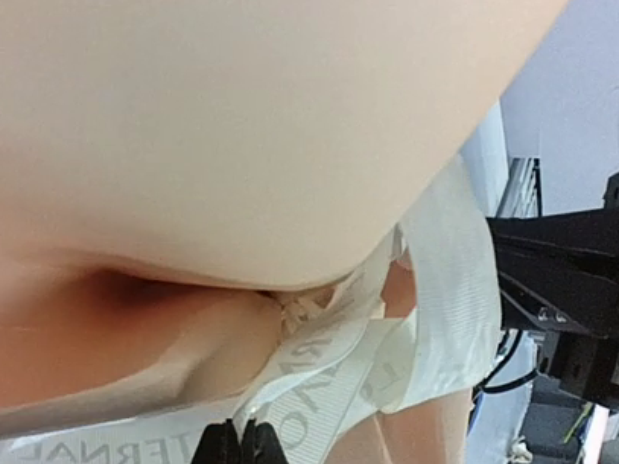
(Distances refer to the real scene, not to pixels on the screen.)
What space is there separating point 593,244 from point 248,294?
0.132m

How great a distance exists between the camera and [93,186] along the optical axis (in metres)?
0.121

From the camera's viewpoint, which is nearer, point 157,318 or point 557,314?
point 157,318

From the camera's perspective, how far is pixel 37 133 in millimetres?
109

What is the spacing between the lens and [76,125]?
0.115m

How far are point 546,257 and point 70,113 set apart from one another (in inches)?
6.73

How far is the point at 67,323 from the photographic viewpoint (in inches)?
5.06

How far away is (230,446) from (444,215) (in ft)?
0.297

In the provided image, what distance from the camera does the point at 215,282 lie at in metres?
0.144

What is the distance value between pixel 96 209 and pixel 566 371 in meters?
0.200

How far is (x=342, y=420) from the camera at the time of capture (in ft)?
0.378

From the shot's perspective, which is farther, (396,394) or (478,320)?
(478,320)

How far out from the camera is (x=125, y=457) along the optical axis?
0.141 meters

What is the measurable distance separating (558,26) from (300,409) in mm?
525

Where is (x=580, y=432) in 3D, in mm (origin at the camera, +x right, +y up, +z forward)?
(593, -442, 976)

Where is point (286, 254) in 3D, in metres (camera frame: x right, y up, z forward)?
(-0.006, -0.006, 0.143)

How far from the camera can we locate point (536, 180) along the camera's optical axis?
0.626 meters

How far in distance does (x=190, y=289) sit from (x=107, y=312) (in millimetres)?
24

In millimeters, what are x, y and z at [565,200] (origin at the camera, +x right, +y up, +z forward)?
(333, 34, 620)

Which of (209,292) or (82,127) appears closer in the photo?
(82,127)

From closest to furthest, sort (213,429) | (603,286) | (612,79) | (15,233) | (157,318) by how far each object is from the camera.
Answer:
(213,429) < (15,233) < (157,318) < (603,286) < (612,79)

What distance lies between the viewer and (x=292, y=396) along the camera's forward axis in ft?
0.358

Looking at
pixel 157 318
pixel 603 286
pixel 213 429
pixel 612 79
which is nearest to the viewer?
pixel 213 429
